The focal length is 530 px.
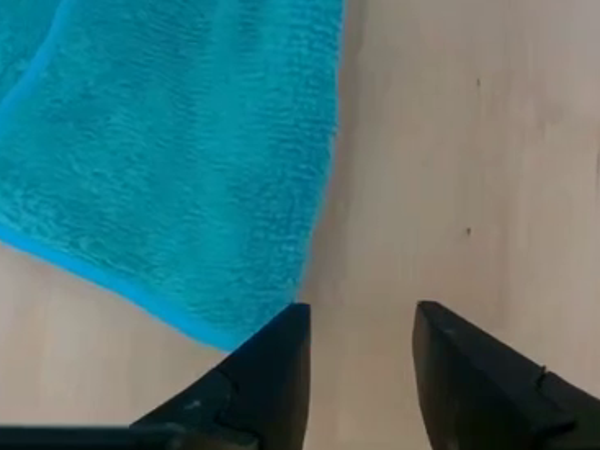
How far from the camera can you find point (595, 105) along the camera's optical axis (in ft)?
0.532

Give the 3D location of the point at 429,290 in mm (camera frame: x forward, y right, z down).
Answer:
(158, 39, 20)

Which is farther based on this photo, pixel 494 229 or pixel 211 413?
pixel 494 229

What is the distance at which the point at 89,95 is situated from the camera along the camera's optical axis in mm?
166

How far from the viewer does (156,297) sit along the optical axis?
0.508 ft

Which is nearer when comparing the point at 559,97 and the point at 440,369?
the point at 440,369

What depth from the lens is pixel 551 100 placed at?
16.4cm

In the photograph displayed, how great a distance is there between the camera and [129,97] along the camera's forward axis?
6.56 inches

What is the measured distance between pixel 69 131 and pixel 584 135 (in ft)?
0.520

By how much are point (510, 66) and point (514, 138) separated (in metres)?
0.024

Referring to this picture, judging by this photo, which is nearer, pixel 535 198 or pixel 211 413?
pixel 211 413

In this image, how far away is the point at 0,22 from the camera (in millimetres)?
174

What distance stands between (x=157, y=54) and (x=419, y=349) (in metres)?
0.123

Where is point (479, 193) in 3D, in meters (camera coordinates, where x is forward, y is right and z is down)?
(0.161, 0.055, -0.010)

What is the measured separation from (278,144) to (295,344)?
0.087 m

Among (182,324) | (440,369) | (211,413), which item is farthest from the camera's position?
(182,324)

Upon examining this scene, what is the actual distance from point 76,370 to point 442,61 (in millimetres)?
151

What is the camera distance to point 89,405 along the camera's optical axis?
16.2 cm

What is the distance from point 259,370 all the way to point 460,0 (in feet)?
0.485

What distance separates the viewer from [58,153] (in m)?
0.162

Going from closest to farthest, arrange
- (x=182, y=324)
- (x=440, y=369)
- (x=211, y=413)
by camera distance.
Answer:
(x=211, y=413) → (x=440, y=369) → (x=182, y=324)

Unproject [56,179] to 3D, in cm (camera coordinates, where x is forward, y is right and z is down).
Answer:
(16.0, -7.3, -1.4)

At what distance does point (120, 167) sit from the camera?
16.2 centimetres
